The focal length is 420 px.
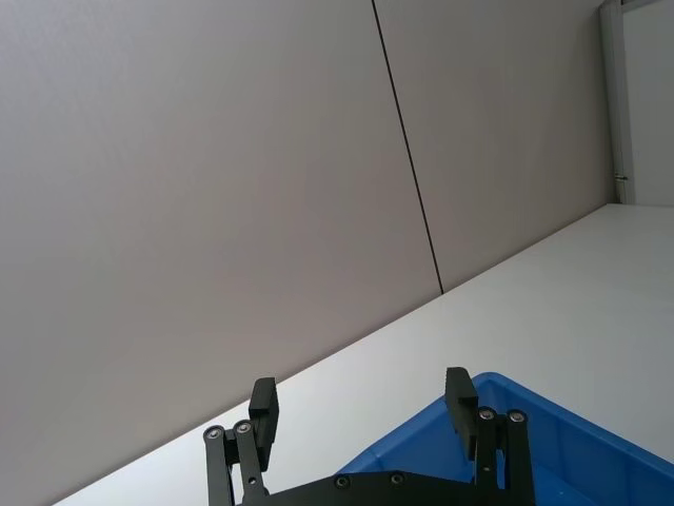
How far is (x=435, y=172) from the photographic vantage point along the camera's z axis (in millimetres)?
614

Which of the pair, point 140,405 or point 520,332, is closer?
point 140,405

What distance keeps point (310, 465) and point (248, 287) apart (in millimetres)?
209

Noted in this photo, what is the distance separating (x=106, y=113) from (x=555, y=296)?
585mm

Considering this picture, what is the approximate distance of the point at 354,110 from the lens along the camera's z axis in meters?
0.543

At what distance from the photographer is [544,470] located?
322 mm

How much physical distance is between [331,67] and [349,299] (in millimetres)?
305

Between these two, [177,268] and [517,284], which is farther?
[517,284]

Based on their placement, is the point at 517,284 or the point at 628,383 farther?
the point at 517,284

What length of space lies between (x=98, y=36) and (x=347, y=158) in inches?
11.85

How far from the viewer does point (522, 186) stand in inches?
27.27

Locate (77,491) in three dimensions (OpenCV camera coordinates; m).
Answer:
(-0.281, 0.264, 0.443)

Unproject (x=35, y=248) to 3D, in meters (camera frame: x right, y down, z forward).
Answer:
(-0.297, 0.001, 0.402)

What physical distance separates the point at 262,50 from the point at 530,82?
16.98 inches

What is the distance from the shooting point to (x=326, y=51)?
51.7cm

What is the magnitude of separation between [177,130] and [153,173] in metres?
0.055

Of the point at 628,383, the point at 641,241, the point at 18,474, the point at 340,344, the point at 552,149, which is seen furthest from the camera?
the point at 552,149

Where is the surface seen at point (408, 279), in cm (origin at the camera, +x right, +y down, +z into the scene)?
(10.3, 4.9, 62.0)

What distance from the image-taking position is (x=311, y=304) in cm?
54.9

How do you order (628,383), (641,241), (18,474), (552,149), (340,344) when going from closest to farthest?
1. (628,383)
2. (18,474)
3. (340,344)
4. (641,241)
5. (552,149)

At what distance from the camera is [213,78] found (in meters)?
0.464

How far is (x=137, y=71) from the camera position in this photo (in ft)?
1.412

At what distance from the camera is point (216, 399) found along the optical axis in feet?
1.652
